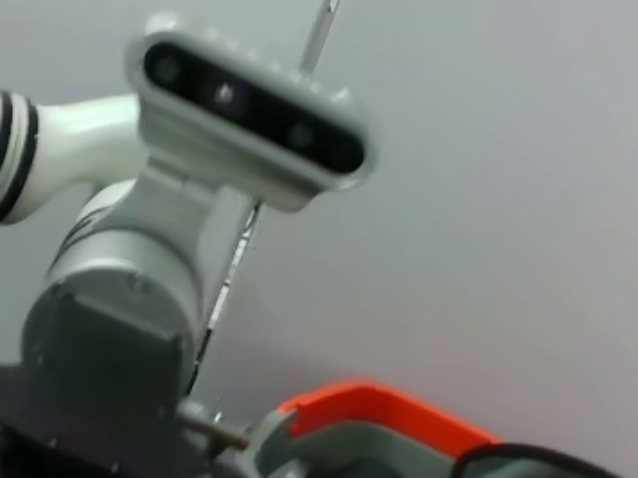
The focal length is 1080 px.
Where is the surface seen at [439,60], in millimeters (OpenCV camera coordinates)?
(78, -117, 718)

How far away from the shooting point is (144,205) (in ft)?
1.268

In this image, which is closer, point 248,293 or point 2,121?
point 2,121

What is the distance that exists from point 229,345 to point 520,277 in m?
0.205

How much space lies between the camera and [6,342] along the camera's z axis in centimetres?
75.7

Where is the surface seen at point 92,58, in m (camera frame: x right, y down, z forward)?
(-0.150, -0.120, 0.718)

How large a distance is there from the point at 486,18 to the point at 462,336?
0.704ft

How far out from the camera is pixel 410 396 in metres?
0.763

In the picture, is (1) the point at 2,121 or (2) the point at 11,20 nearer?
(1) the point at 2,121

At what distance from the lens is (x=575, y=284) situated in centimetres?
74.9

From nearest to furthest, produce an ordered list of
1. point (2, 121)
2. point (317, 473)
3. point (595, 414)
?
1. point (2, 121)
2. point (317, 473)
3. point (595, 414)

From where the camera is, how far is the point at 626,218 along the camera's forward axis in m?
0.740

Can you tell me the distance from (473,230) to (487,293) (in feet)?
0.149

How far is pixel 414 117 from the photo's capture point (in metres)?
0.725

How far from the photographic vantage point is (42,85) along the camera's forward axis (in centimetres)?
72.1

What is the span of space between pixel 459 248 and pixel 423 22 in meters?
0.153

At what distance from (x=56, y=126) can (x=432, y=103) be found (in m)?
0.336

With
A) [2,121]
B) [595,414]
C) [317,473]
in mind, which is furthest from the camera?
[595,414]

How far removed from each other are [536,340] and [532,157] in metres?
0.127

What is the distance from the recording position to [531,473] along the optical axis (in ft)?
2.267

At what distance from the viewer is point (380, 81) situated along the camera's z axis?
2.362 feet

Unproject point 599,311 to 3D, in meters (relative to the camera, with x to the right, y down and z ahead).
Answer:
(0.191, 0.050, 0.753)
